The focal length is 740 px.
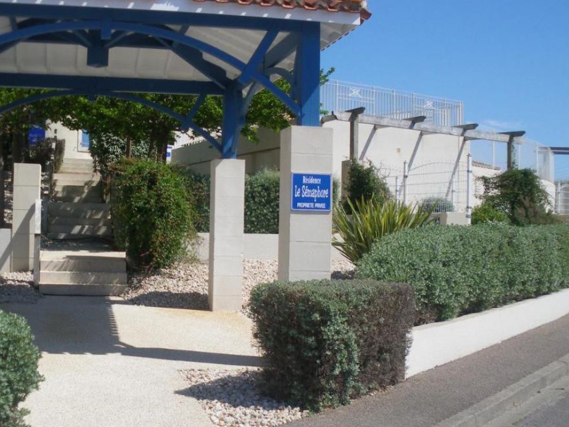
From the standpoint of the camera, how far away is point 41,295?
483 inches

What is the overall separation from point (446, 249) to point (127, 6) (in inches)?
194

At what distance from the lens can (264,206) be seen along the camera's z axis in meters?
16.5

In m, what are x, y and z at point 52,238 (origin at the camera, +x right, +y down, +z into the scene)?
(-5.58, 0.60, 17.61)

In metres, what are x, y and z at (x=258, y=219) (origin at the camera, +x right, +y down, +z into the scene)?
(-0.59, 0.14, 16.48)

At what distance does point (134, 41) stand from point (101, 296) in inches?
177

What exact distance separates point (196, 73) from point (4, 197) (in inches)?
391

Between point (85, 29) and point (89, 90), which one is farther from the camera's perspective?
point (89, 90)

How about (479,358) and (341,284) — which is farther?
(479,358)

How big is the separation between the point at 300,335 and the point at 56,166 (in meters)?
19.2

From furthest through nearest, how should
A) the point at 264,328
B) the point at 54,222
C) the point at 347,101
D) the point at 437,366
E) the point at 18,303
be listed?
1. the point at 347,101
2. the point at 54,222
3. the point at 18,303
4. the point at 437,366
5. the point at 264,328

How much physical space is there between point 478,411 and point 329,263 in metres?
2.41

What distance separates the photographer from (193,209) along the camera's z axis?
14.4m

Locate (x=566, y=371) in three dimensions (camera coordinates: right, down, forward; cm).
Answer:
(352, 198, 948)

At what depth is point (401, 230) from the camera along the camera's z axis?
35.5ft

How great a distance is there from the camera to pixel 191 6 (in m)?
8.16

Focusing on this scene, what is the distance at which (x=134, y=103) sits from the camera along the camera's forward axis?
60.1ft

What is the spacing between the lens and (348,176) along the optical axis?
20.2m

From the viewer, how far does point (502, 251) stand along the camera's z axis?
11347mm

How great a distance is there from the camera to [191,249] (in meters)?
14.4

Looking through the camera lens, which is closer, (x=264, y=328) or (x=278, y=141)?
(x=264, y=328)

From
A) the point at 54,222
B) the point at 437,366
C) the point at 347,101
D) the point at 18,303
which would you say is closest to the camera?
the point at 437,366

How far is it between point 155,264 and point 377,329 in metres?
7.02
